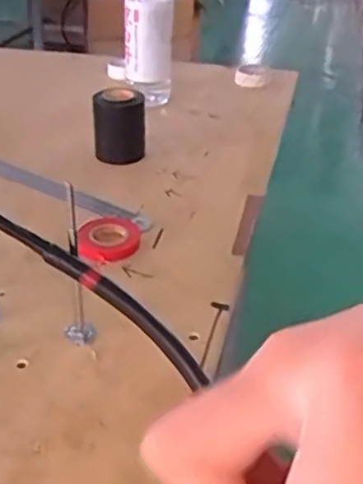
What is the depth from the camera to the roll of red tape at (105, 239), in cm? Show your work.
Edge pixels: (76, 236), (141, 236)
Actual size across the line of sight: about 6.0 cm
Size in pixels = 141 - 76 = 65 px
Focal length: about 630 px
Distance = focal length * actual size / size in pixels = 630 * 6.0 / 65 = 58.2 cm
